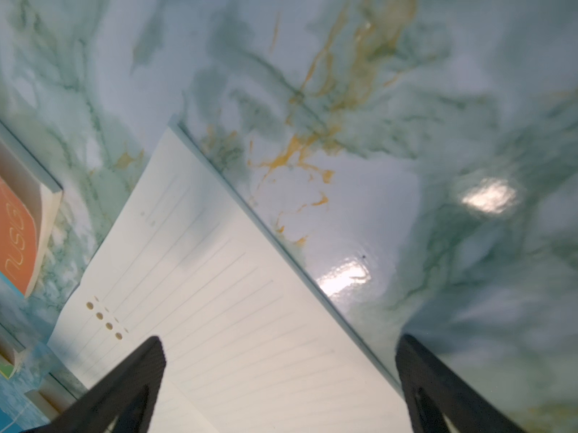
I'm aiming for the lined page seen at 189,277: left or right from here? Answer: Left.
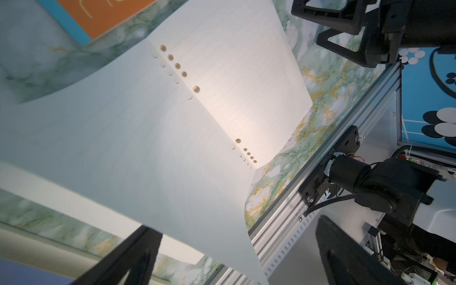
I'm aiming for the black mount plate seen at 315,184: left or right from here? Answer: Right.
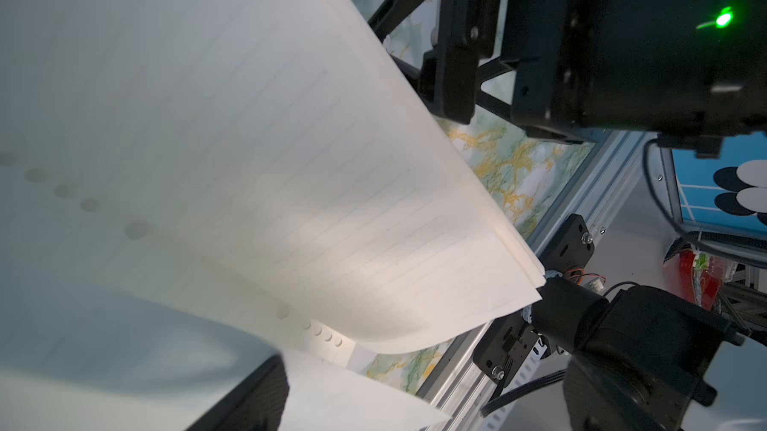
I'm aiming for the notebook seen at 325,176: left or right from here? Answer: Left.
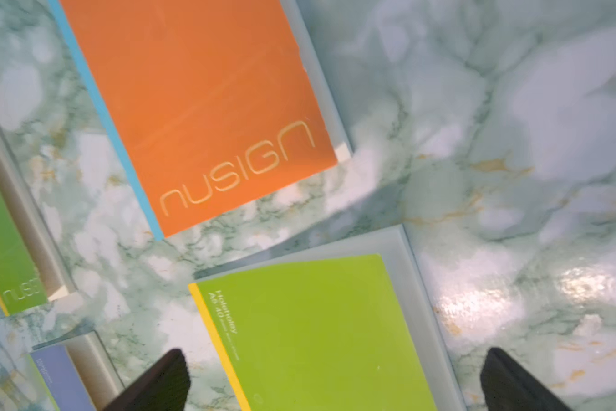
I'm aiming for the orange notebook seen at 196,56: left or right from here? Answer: Left.
